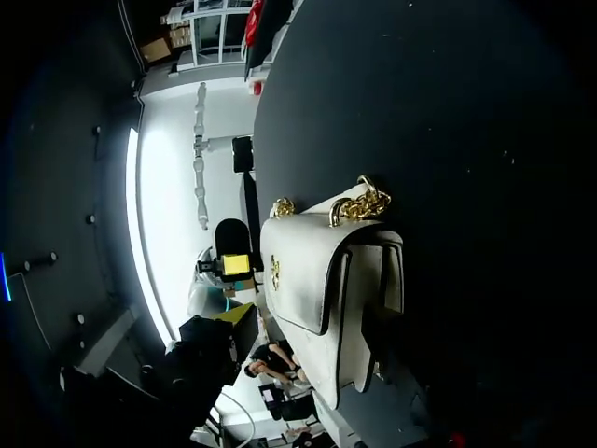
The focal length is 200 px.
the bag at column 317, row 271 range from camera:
0.10 m
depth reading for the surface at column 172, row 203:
2.35 m
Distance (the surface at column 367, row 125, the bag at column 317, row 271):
0.10 m
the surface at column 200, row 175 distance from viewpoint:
1.77 m
